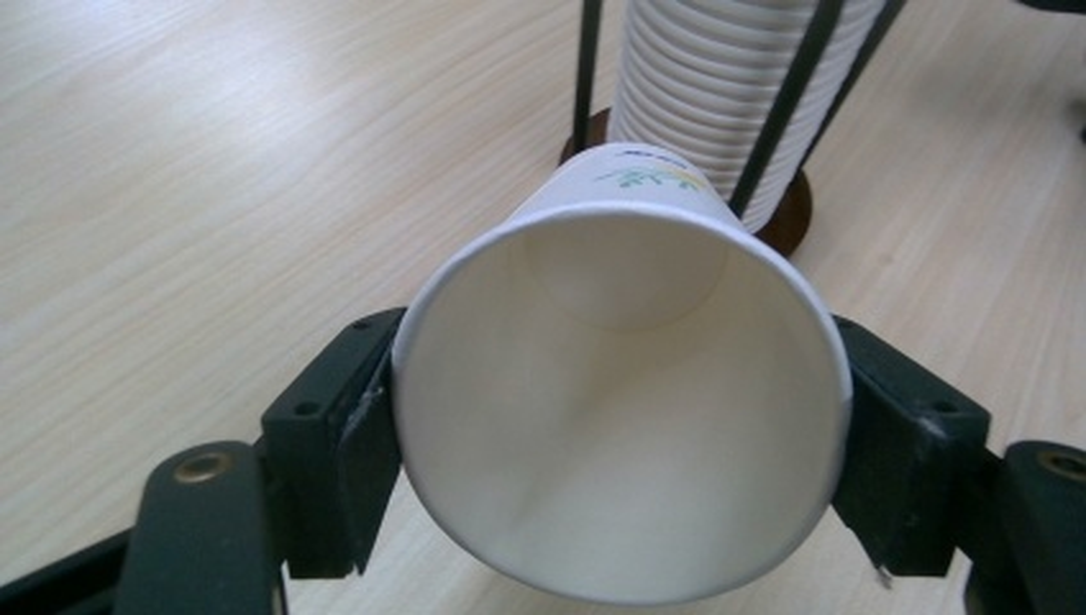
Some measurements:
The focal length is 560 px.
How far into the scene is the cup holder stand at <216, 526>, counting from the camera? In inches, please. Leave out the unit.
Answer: 2.6
